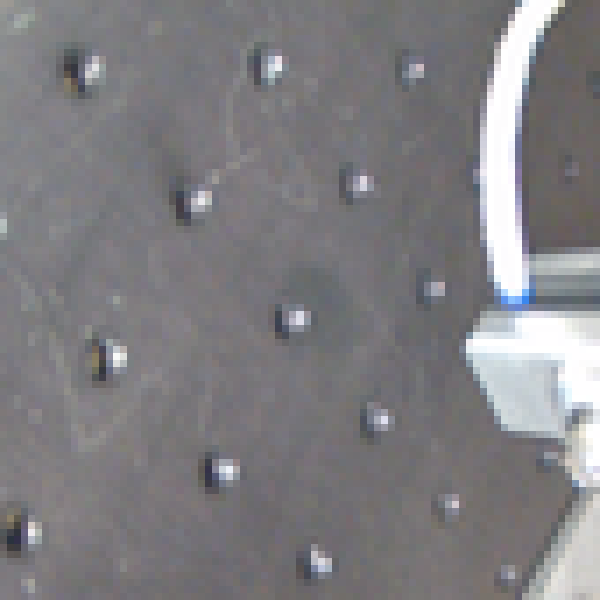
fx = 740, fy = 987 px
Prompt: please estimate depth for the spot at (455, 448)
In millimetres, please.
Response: In this image, the depth of the spot at (455, 448) is roughly 156 mm.

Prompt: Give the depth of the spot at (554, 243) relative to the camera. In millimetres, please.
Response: Measured from the camera, the spot at (554, 243) is 176 mm away.

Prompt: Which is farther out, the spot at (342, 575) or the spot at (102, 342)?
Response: Between the spot at (342, 575) and the spot at (102, 342), the greater distance from the camera belongs to the spot at (342, 575).

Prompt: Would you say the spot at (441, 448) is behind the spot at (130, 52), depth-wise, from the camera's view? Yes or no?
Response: yes

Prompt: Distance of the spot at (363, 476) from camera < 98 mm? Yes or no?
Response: no

